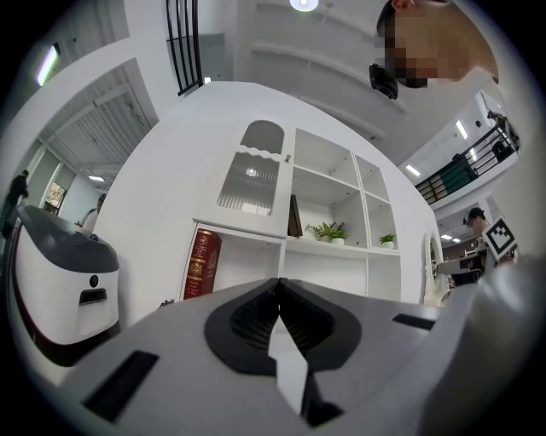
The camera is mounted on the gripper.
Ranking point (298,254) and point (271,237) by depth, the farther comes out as point (298,254).
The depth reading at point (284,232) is 40.1 cm.
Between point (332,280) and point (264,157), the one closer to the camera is point (264,157).
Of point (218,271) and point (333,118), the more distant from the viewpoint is point (333,118).
